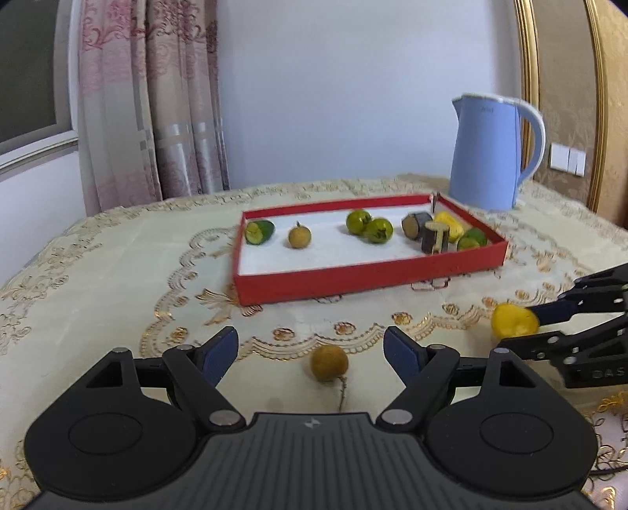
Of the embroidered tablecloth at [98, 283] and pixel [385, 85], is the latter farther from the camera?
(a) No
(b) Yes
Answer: (b) Yes
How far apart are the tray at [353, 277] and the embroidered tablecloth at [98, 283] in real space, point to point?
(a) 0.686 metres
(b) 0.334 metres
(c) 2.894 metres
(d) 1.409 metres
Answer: (b) 0.334 metres
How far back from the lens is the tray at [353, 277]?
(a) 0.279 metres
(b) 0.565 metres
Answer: (a) 0.279 metres
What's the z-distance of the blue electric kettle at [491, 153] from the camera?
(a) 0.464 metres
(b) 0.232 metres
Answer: (a) 0.464 metres
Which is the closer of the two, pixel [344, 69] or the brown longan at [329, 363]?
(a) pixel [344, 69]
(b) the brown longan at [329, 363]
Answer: (b) the brown longan at [329, 363]
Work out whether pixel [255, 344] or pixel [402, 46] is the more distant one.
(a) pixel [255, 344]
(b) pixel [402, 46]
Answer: (b) pixel [402, 46]
